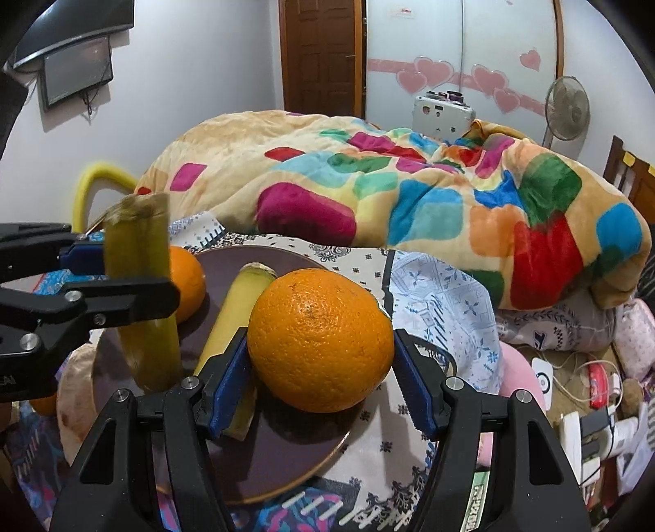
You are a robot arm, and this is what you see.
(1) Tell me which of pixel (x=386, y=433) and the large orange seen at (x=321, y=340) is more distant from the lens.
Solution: Between pixel (x=386, y=433) and the large orange seen at (x=321, y=340), the object deeper in the scene is pixel (x=386, y=433).
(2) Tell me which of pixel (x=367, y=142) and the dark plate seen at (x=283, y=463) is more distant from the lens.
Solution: Between pixel (x=367, y=142) and the dark plate seen at (x=283, y=463), the object deeper in the scene is pixel (x=367, y=142).
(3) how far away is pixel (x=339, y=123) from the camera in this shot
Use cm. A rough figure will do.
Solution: From where the picture was taken, pixel (x=339, y=123) is about 76 centimetres away.
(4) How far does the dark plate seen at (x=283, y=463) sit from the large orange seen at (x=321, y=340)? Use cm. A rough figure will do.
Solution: The large orange seen at (x=321, y=340) and the dark plate seen at (x=283, y=463) sit about 7 centimetres from each other.
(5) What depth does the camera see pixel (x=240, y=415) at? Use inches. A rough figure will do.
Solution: The camera sees pixel (x=240, y=415) at a depth of 4 inches.
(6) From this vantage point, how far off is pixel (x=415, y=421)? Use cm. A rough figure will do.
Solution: The z-distance from the camera to pixel (x=415, y=421) is 7 centimetres.
